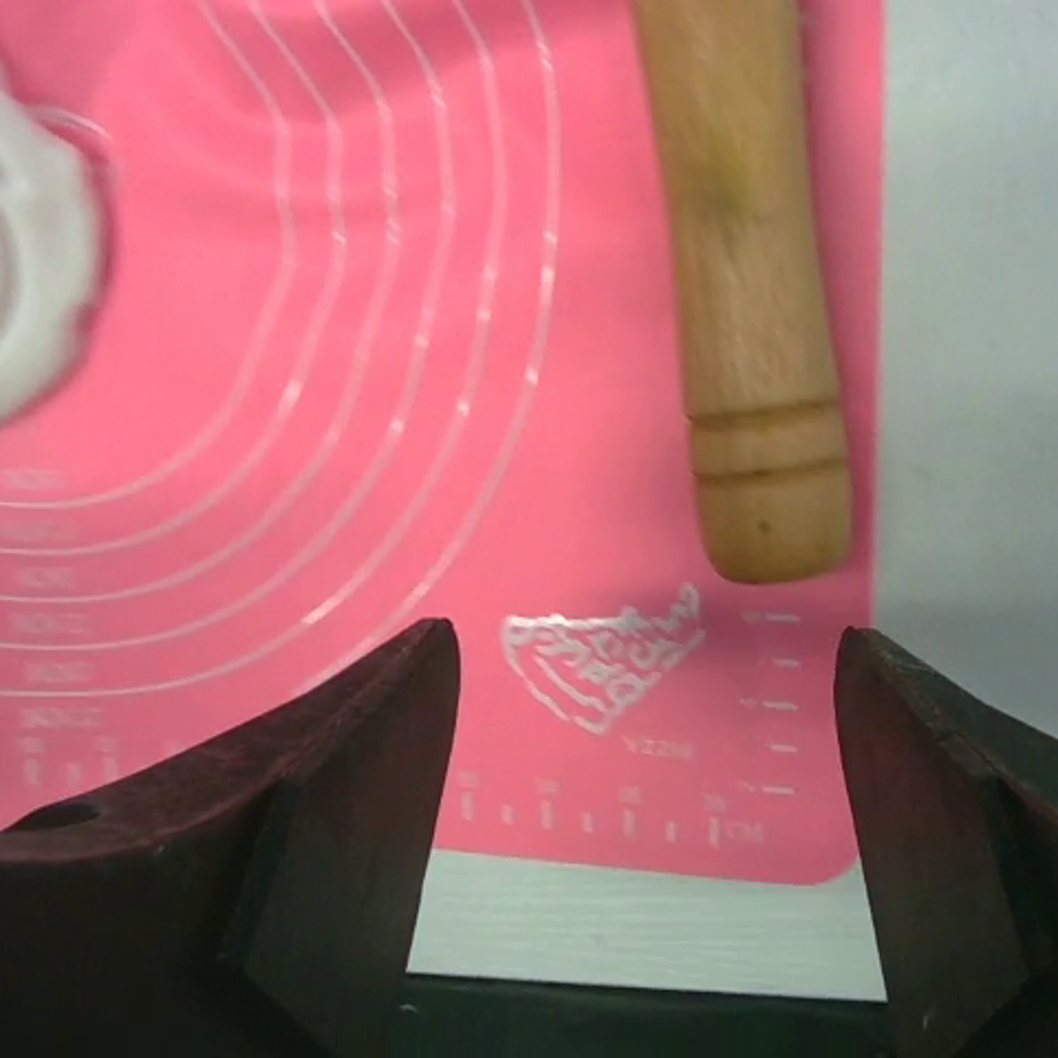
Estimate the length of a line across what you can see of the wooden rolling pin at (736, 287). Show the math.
Real span ≈ 2.5 cm
Opposite edges: (678, 295), (820, 277)
Apparent span = √((820 - 678)² + (295 - 277)²) = 143 px
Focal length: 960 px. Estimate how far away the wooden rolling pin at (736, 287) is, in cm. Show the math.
Depth = focal length × real span / apparent span = 960 × 2.5 / 143 = 16.8 cm
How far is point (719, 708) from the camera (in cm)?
20.5
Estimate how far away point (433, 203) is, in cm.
19.5
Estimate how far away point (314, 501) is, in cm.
21.4
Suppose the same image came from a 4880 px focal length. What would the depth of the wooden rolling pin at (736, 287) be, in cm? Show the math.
Depth = focal length × real span / apparent span = 4880 × 2.5 / 143 = 85.3 cm
